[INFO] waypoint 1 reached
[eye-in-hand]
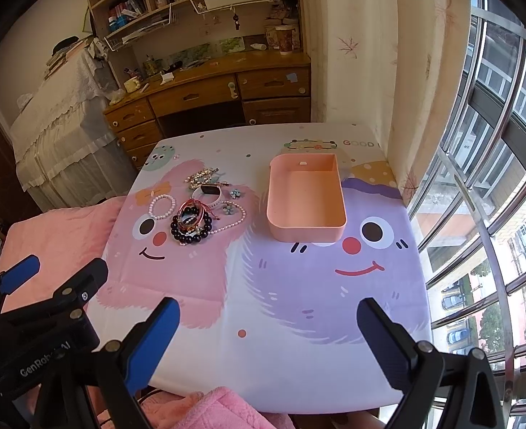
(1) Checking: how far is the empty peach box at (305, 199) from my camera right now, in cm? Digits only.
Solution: 41.6
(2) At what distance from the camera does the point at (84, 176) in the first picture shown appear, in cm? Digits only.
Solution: 122.3
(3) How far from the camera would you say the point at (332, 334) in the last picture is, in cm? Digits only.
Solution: 27.0
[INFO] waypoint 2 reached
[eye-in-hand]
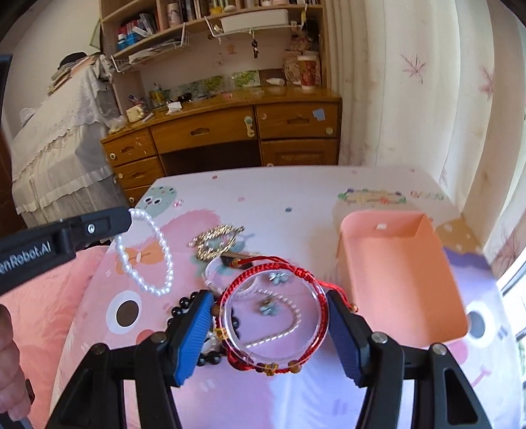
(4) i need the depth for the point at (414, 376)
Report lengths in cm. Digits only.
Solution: 4.9
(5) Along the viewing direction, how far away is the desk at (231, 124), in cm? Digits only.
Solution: 85.9
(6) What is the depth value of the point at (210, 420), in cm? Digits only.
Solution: 13.5
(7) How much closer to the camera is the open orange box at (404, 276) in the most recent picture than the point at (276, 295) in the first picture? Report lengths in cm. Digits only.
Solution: 9.1
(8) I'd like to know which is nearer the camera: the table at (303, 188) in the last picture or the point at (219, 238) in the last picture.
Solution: point at (219, 238) in the last picture
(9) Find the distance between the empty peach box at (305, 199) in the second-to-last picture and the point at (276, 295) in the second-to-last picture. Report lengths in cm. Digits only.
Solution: 18.9
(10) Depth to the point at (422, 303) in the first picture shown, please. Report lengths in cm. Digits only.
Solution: 26.6
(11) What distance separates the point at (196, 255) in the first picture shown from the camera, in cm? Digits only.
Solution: 38.0
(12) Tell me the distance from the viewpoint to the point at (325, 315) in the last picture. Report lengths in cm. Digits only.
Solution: 10.0
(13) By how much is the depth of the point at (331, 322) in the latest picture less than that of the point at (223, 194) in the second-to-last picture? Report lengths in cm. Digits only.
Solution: 36.6
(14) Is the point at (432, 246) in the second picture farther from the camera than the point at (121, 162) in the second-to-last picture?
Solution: No.
